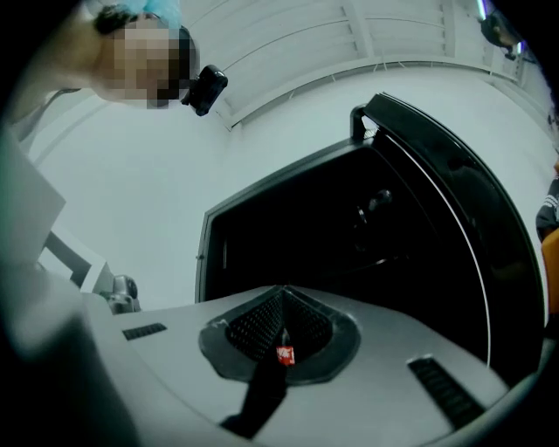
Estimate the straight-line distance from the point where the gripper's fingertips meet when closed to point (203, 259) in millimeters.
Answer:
175

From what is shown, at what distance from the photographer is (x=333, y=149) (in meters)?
0.177

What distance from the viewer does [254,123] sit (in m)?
1.305

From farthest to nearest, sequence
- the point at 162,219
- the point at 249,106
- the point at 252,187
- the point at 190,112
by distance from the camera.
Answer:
the point at 249,106
the point at 190,112
the point at 162,219
the point at 252,187

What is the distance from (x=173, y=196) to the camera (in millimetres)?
557

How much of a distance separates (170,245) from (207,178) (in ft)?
1.768

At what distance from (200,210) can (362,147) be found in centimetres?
80.4

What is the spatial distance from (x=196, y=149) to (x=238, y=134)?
23.94 inches

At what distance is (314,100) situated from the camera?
98.5 centimetres

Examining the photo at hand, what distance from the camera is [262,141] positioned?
1.006 metres

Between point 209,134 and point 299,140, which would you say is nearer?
point 299,140

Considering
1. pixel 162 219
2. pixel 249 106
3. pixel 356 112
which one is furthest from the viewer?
pixel 249 106

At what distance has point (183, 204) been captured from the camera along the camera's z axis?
0.604 meters

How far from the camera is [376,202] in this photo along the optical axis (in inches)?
6.19

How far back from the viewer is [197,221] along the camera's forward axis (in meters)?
0.660

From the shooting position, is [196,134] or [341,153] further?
[196,134]

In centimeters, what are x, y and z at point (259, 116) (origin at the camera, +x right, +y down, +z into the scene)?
(-27.6, -127.3, 134.2)

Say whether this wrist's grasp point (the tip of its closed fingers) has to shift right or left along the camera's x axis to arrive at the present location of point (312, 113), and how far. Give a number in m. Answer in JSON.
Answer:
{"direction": "right", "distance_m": 0.250}

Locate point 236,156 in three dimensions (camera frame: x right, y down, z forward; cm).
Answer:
(-41.1, -57.4, 106.6)

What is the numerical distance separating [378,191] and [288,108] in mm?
1471

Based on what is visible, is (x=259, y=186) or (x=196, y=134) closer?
(x=259, y=186)

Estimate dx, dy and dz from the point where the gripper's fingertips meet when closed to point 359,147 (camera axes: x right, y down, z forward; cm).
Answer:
(11.5, -15.7, 5.0)

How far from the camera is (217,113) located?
3.952 feet

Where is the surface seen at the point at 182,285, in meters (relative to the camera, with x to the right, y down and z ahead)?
(-0.436, 0.277, 0.459)

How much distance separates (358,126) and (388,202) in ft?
0.391

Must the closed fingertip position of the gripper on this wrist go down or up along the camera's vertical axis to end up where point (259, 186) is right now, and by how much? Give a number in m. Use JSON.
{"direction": "up", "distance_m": 0.113}

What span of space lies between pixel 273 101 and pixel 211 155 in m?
1.069
